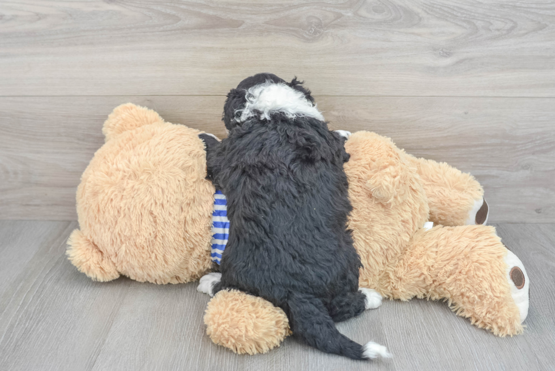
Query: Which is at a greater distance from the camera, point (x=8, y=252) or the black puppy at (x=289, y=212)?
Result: Point (x=8, y=252).
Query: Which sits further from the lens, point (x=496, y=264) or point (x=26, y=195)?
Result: Point (x=26, y=195).
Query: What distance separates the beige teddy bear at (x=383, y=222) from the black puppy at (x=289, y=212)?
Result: 16.1 cm.
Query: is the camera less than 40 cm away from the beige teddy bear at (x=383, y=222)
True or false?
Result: False.
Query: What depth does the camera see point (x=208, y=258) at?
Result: 91.9 cm.
